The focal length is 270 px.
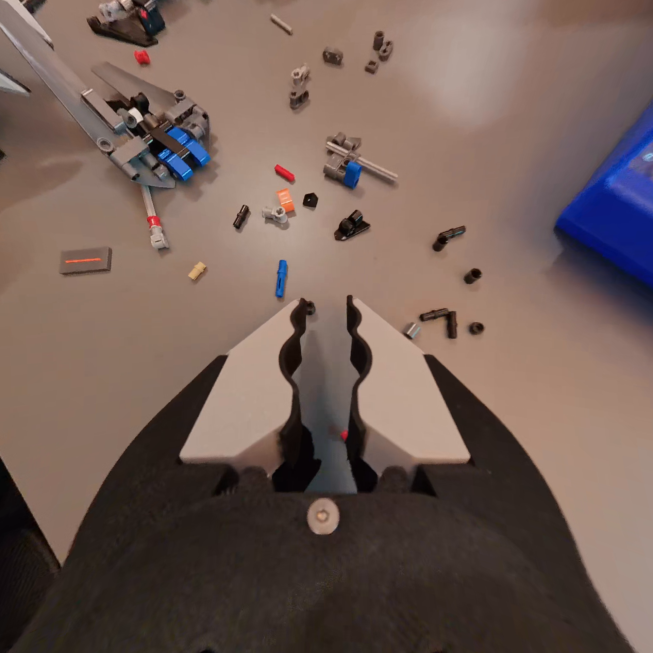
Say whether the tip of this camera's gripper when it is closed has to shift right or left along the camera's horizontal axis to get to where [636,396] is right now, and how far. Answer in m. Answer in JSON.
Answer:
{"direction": "right", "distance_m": 0.173}

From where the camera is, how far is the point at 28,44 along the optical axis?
0.488ft

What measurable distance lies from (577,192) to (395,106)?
0.450 feet

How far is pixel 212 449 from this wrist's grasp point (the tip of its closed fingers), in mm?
102

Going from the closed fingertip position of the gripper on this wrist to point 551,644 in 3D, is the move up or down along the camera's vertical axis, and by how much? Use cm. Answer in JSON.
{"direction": "down", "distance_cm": 5.8}

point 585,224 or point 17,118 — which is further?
point 17,118

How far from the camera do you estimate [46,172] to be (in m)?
0.202

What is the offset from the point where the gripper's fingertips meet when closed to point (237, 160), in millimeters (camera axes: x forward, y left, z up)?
(45, 64, 105)

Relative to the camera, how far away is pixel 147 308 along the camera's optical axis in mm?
178

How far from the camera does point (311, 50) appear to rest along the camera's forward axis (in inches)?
8.46

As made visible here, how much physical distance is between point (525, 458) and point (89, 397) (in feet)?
0.713

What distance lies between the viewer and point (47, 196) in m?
0.198

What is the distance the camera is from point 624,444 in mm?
149

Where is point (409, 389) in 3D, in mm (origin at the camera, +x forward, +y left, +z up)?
(81, -25, -19)

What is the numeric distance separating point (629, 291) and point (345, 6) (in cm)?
29.7

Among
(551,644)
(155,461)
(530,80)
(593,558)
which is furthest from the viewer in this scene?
(530,80)

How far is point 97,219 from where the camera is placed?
192mm

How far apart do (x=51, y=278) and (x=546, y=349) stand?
0.319 meters

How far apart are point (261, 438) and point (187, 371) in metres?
0.123

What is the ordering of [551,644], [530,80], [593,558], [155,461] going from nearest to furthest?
[551,644], [155,461], [593,558], [530,80]

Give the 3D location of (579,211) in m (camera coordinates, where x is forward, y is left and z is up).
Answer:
(0.140, -0.129, 0.059)

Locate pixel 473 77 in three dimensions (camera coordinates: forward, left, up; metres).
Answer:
(0.203, -0.109, 0.184)

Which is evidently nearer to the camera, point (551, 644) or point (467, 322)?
point (551, 644)

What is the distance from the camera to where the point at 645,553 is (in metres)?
0.138

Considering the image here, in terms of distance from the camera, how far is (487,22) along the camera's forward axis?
0.696 feet

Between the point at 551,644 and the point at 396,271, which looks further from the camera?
the point at 396,271

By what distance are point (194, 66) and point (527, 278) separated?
0.293 m
